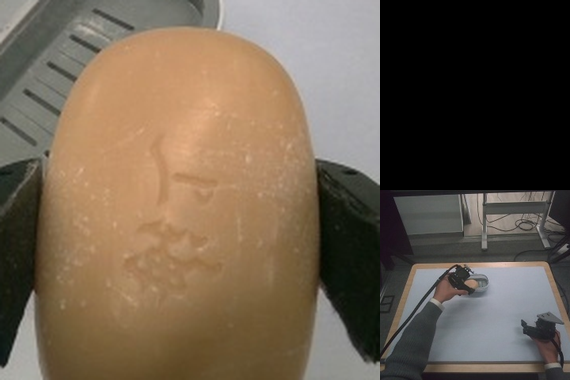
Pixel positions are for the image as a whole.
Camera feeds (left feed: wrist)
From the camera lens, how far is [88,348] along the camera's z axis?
75mm

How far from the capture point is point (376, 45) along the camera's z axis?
22.8 centimetres

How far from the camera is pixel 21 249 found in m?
0.083

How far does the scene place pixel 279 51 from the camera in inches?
8.91

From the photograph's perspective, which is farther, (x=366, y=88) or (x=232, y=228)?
(x=366, y=88)

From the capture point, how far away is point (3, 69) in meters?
0.186

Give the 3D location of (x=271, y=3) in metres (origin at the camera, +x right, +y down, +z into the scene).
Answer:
(0.041, -0.095, 0.232)

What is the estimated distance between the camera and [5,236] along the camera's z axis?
2.95 inches

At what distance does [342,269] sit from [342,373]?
0.129 meters

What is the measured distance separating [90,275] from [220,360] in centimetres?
2.7

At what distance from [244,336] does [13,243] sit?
0.045 metres

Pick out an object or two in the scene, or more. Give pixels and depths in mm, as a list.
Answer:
- grey soap dish (50, 50): 193 mm

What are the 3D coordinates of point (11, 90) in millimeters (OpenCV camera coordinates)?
(-79, -44, 189)

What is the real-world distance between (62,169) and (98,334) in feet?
0.108

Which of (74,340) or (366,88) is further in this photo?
(366,88)

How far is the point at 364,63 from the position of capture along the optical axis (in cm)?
22.5

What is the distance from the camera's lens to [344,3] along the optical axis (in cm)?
23.2
